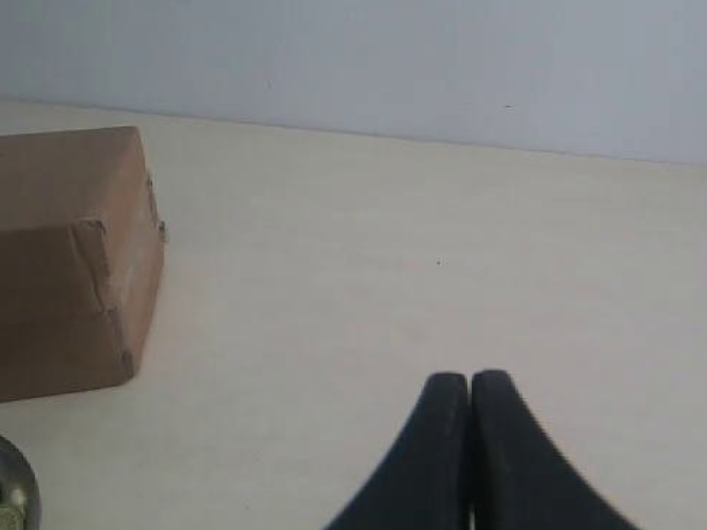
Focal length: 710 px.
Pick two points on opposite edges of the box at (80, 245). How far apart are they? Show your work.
True span ≈ 15.3 cm
Edges: (80, 129), (80, 391)
Apparent span = 391 - 129 = 262 px
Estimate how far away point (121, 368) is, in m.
0.393
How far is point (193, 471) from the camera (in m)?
0.345
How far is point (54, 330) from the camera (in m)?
0.374
